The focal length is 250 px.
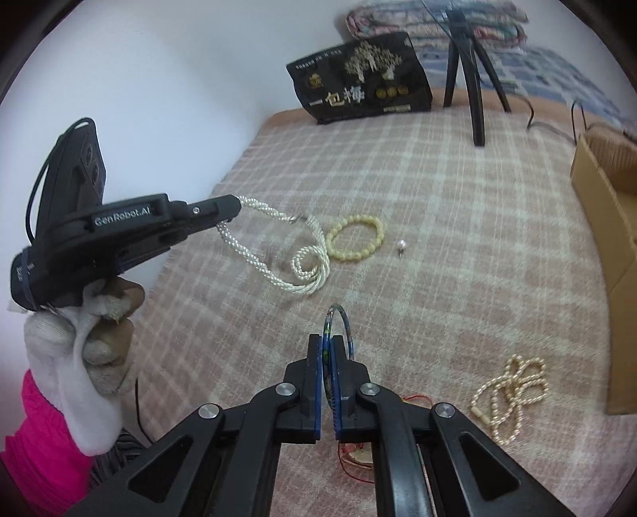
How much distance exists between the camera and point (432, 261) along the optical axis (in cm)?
19.3

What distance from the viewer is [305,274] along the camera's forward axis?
9.73 inches

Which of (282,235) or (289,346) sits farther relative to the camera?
(282,235)

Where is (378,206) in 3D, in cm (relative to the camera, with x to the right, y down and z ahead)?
(6.2, -7.6, 25.1)

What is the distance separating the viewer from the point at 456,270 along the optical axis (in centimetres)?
18.0

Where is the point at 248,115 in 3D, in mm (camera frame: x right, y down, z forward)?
(-178, -397, 488)

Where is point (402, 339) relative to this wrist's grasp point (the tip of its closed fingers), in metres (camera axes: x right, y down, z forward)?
(0.061, 0.012, 0.045)

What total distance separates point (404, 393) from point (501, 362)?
0.246 ft

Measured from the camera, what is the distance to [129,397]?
291mm

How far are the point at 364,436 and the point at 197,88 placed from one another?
60.7 cm

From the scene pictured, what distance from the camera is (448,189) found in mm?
221

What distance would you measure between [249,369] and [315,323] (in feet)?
0.272

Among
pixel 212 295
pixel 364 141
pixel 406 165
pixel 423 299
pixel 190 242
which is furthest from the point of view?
pixel 190 242

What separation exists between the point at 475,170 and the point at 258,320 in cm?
29.1

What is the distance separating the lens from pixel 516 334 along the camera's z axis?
13.3 cm

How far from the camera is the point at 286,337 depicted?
0.222m

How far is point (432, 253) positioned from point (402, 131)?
0.223 meters

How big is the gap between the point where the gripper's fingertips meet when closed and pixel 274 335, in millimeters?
111

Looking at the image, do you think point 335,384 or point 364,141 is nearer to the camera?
point 335,384

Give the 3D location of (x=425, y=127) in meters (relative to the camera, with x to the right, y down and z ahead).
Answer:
(0.155, -0.219, 0.288)

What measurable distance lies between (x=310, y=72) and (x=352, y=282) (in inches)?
15.43

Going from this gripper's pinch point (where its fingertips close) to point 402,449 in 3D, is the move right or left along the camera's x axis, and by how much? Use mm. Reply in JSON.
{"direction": "right", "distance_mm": 20}

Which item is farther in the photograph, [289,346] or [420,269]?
[289,346]

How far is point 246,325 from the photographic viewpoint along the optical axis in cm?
24.9

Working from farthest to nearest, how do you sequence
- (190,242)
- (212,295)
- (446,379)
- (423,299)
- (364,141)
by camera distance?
(190,242) → (364,141) → (212,295) → (423,299) → (446,379)

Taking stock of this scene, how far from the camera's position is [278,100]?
54.2cm

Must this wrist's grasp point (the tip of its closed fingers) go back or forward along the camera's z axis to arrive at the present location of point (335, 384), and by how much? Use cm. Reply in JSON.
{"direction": "back", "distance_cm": 4.7}
